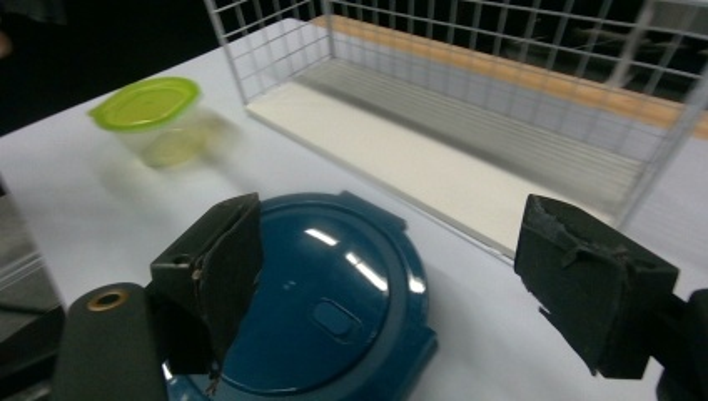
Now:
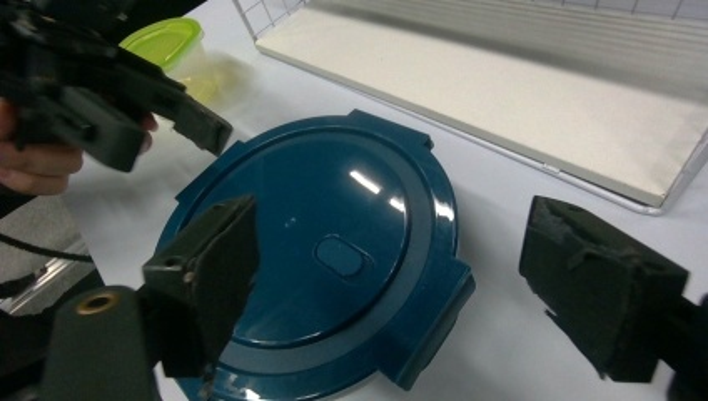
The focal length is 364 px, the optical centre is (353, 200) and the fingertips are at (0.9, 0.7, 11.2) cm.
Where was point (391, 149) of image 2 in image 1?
[374, 229]
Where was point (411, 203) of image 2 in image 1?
[391, 276]
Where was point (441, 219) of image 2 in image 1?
[414, 292]
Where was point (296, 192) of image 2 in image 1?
[293, 259]
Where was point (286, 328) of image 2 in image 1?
[285, 378]
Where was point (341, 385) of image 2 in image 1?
out of view
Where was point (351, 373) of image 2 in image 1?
out of view
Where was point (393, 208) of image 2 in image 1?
[376, 280]
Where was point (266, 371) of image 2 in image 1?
out of view
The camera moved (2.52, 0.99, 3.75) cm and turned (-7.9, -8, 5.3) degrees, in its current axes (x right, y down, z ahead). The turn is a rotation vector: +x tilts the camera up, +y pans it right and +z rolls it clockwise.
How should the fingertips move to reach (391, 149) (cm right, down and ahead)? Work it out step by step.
Same point in image 1: (374, 229)
Lens distortion: small
With the camera's turn undone = (374, 229) rotated by (7.9, 8, -5.3) degrees = (426, 174)
Disparity in x = 426 - 391 = 35 px
Pixels from centre = 426 - 353 = 73 px
Depth = (focal length · move right - pixels from centre · move ahead) / disparity = (364 · 2.52 - 73 · 3.75) / 35 = (917.28 - 273.75) / 35 = 643.53 / 35 = 18.4 cm
Right of the camera = (x - centre x) · depth / focal length = (391 - 353) · 18.4 / 364 = 1.9 cm
Down from the camera = (y - centre y) · depth / focal length = (149 - 200) · 18.4 / 364 = -2.6 cm
Offset = (right, down, depth) - fingertips = (1.9, -2.6, 18.4) - (0.9, 0.7, 11.2) = (1.0, -3.3, 7.2) cm
Between the fingers? no
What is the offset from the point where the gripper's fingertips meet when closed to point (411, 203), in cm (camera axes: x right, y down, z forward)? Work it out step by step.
Same point in image 1: (391, 276)
Lens distortion: small
With the camera's turn undone = (391, 276) rotated by (7.9, 8, -5.3) degrees = (447, 220)
Disparity in x = 447 - 411 = 36 px
Pixels from centre = 447 - 353 = 94 px
Depth = (focal length · move right - pixels from centre · move ahead) / disparity = (364 · 2.52 - 94 · 3.75) / 36 = (917.28 - 352.5) / 36 = 564.78 / 36 = 15.7 cm
Right of the camera = (x - centre x) · depth / focal length = (411 - 353) · 15.7 / 364 = 2.5 cm
Down from the camera = (y - centre y) · depth / focal length = (203 - 200) · 15.7 / 364 = 0.1 cm
Offset = (right, down, depth) - fingertips = (2.5, 0.1, 15.7) - (0.9, 0.7, 11.2) = (1.6, -0.6, 4.5) cm
Between the fingers? no
